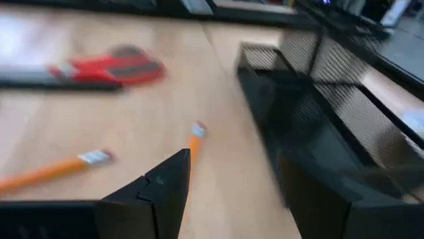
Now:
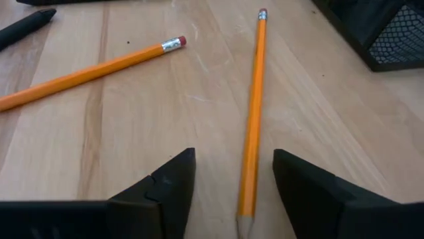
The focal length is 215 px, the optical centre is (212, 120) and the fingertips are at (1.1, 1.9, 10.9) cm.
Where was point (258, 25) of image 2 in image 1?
[193, 140]
